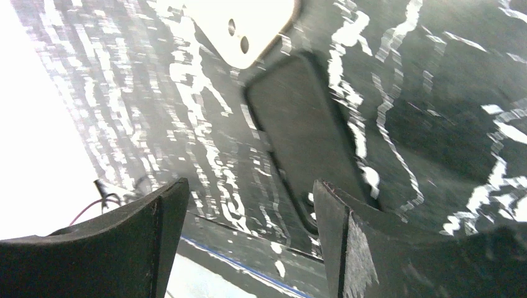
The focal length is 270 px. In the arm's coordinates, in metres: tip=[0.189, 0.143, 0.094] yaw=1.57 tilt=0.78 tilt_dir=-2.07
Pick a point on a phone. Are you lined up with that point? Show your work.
Phone: pixel (299, 120)
Where the gripper would land, going straight down: (324, 132)
Error right in the picture ~ -0.023 m
Error up in the picture ~ 0.004 m
Picture right, in the arm's axes = (cos(yaw), sin(yaw)) = (cos(1.57), sin(1.57)) = (0.001, 1.000)
Picture up, in the arm's axes = (-sin(yaw), cos(yaw)) = (-1.000, 0.001)
Move = error right * picture right + error up * picture up = -0.023 * (0.001, 1.000) + 0.004 * (-1.000, 0.001) = (-0.004, -0.023) m
Target = tip + move = (0.189, 0.143) + (-0.004, -0.023) = (0.185, 0.120) m
Length of the move = sqrt((-0.004)**2 + (-0.023)**2) = 0.023 m
Lined up (within 0.02 m)? 0.023 >= 0.02, so no
